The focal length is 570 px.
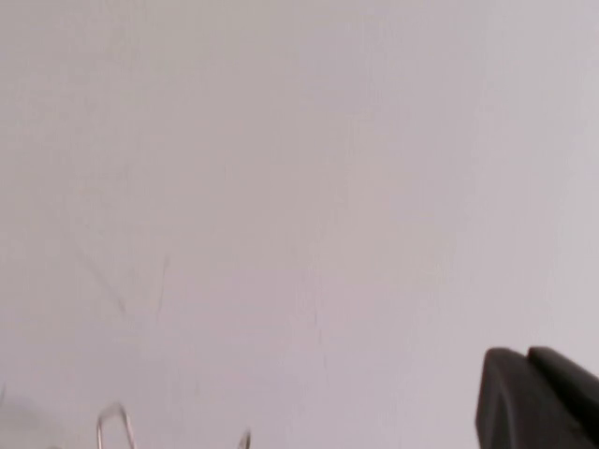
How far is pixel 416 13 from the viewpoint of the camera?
347 millimetres

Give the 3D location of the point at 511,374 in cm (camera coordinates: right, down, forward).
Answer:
(3.8, 2.4, 10.1)

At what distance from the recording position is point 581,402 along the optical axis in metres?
0.092

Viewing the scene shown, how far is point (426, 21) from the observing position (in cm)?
34.8

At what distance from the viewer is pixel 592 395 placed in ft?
0.307

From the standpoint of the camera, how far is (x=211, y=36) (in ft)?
1.116

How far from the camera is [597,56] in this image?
35.9cm

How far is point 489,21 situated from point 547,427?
32.1 centimetres

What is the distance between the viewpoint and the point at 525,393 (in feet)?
0.311

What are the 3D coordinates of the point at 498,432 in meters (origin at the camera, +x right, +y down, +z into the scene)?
(0.037, 0.036, 0.105)

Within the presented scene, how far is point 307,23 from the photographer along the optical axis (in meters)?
0.343

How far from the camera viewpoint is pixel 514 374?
0.101 m

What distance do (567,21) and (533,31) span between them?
0.076 ft

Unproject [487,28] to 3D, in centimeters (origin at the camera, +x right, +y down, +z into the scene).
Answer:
(11.6, -12.8, 35.2)
